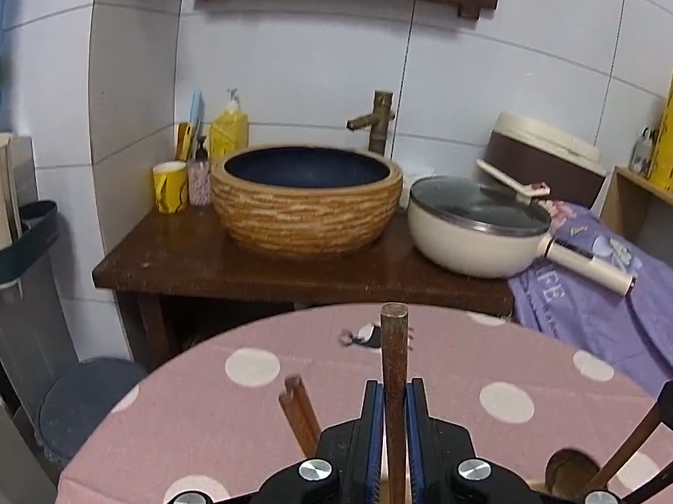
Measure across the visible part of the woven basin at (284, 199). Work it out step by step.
Physical size: about 34.2 cm
Edge pixels: (212, 199), (397, 203)
Size in the image = sqrt((397 - 212)^2 + (203 - 199)^2) = 185 px
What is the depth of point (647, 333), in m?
0.67
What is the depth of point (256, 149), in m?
0.86
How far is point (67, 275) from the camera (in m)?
0.67
